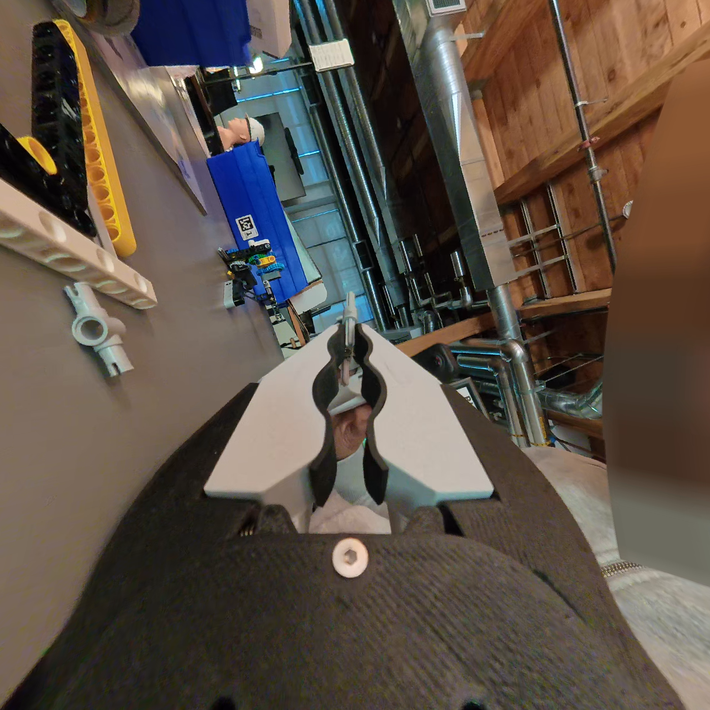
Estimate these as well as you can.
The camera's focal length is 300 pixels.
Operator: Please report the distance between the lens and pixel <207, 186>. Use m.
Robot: 0.432 metres
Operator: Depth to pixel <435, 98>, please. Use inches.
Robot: 105.2 inches
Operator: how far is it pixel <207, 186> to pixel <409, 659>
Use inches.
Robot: 21.0 inches
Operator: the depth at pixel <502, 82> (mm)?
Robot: 2921 millimetres
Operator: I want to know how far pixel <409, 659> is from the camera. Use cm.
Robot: 4.0 centimetres
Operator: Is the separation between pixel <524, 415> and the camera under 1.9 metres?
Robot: no
